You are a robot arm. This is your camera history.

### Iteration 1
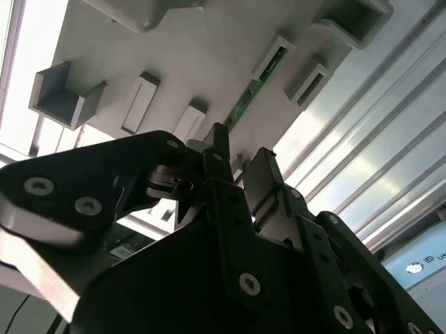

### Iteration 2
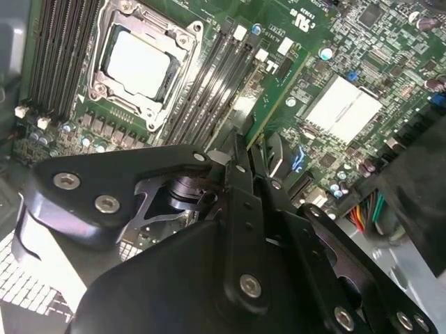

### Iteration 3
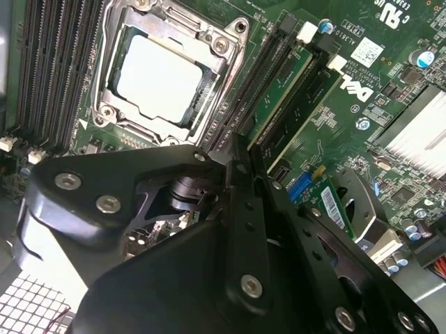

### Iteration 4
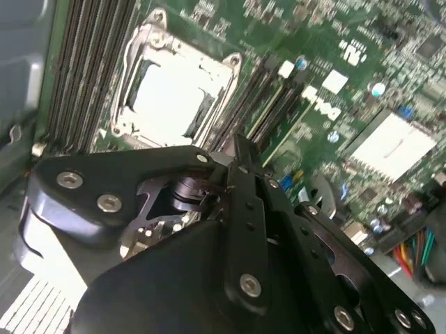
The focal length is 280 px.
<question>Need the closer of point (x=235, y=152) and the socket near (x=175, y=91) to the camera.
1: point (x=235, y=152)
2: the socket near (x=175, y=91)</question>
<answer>1</answer>
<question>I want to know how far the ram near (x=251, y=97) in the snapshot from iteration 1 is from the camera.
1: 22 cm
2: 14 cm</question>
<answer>1</answer>
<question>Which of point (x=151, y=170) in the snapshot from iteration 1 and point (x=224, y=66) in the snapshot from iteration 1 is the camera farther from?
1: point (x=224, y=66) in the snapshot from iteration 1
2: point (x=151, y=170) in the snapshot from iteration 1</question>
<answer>1</answer>
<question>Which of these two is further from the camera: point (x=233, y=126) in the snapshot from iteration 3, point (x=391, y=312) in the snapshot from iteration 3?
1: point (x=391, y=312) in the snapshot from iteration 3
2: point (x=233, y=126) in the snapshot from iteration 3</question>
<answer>2</answer>
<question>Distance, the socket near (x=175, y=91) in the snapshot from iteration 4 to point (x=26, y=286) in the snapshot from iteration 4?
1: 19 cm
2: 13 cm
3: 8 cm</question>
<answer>1</answer>
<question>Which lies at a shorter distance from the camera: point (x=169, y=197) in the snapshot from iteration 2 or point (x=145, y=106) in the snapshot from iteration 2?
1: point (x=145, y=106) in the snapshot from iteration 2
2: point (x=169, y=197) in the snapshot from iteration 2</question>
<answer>2</answer>
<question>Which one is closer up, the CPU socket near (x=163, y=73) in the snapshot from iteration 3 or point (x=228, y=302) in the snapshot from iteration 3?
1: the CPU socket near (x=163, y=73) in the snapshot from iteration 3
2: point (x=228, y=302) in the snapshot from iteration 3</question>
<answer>2</answer>
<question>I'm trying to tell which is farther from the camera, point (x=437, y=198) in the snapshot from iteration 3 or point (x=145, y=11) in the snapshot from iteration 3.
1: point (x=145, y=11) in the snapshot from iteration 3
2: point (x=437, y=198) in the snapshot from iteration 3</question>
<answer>2</answer>
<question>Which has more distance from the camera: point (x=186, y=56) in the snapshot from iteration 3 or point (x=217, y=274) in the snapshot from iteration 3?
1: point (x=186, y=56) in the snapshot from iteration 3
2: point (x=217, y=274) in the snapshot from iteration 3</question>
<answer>1</answer>
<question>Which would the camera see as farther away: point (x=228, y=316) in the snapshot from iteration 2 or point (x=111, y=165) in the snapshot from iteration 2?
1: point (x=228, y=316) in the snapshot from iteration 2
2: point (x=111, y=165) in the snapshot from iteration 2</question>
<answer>2</answer>
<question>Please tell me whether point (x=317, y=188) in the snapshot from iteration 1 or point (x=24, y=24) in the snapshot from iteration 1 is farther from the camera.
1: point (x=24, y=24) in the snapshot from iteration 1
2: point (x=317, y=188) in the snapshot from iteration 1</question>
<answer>2</answer>
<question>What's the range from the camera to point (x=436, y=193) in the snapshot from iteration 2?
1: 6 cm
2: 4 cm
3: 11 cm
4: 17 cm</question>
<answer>4</answer>
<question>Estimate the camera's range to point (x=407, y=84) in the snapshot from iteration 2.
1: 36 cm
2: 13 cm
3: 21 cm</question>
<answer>3</answer>
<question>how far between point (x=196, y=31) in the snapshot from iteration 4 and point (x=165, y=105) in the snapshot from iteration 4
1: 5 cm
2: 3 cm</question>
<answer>1</answer>
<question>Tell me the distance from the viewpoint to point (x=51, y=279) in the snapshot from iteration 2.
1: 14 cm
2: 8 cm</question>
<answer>2</answer>
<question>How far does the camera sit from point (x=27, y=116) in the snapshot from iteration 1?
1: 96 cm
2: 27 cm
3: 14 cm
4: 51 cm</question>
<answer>2</answer>
